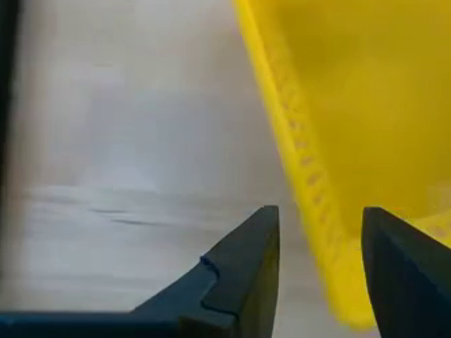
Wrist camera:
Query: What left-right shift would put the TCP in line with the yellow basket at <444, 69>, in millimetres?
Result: 59 millimetres to the right.
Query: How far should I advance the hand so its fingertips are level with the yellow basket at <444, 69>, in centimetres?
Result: 9.8 centimetres.
